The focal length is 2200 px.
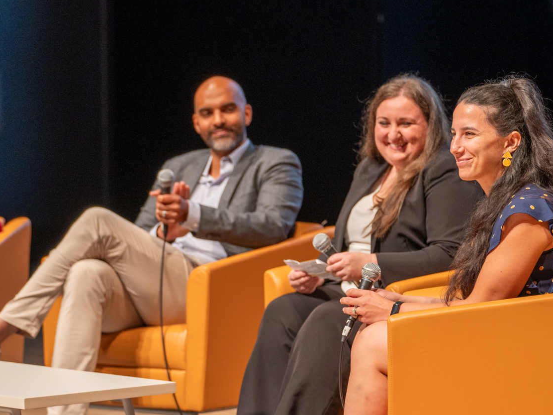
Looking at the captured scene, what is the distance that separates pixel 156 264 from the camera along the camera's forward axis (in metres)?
7.52

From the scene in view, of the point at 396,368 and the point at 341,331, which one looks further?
the point at 341,331

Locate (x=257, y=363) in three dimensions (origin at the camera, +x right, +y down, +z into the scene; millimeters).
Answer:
(-53, 444, 6244)

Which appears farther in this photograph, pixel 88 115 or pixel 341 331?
pixel 88 115

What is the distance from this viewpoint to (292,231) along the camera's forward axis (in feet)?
26.1

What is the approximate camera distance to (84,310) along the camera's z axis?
278 inches

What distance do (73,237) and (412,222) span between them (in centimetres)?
142

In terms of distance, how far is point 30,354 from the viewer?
12265 mm

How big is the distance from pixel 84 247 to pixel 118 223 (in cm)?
23

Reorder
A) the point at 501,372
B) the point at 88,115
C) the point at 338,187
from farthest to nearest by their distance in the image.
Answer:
the point at 88,115 → the point at 338,187 → the point at 501,372

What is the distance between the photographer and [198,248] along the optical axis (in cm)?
803

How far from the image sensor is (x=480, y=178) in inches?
206

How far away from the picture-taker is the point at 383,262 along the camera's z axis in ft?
20.3

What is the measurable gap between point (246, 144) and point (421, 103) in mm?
1859

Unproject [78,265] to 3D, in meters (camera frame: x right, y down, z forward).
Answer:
(-0.65, 0.19, 7.23)

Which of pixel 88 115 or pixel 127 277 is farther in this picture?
pixel 88 115

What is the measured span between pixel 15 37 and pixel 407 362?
33.5ft

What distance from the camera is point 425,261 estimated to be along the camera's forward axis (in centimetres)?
617

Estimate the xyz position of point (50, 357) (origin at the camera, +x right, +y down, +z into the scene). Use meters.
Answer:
(-0.80, 0.53, 7.78)

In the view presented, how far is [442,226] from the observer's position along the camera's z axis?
6.25 meters

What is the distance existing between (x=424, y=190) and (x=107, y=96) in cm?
879

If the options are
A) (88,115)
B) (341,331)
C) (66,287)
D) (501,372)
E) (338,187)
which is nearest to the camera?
(501,372)

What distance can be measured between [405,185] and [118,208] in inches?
346
